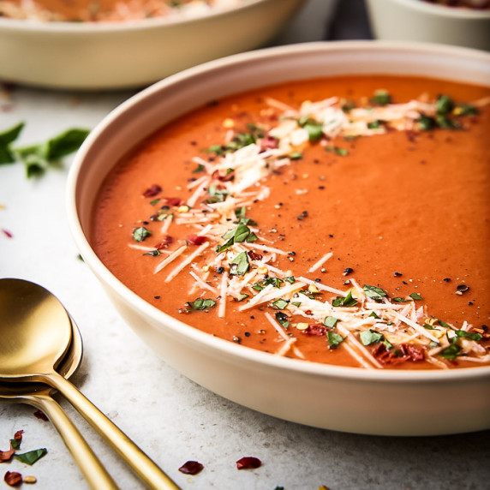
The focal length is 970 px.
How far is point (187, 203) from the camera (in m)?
0.484
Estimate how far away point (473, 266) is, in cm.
44.4
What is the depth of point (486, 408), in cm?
36.4
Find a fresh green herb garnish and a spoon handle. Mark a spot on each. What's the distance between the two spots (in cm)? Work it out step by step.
Fresh green herb garnish: at (31, 456), depth: about 40.4 cm
Spoon handle: at (74, 443), depth: about 38.5 cm
Gap across the image: about 2.3 cm
Depth gap = 40.4 - 38.5 = 1.9 cm
Distance = sqrt(gap across the image^2 + depth gap^2) = sqrt(2.3^2 + 1.9^2) = 3.0 cm
